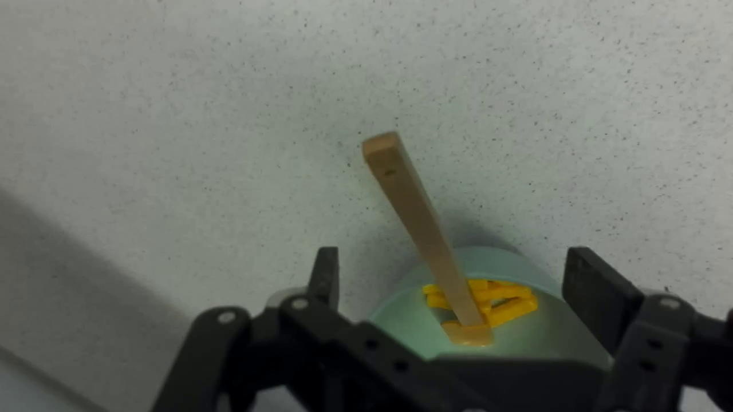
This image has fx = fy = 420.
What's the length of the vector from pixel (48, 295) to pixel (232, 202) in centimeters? 22.0 centimetres.
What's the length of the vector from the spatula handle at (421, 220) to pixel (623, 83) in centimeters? 17.8 centimetres.
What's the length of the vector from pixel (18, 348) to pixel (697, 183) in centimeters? 55.2 centimetres.
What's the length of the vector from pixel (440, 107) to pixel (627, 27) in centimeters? 11.5 centimetres.
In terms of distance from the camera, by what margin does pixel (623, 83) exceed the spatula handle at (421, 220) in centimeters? 8.5 centimetres.
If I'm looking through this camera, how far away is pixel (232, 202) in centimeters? 35.9 centimetres.
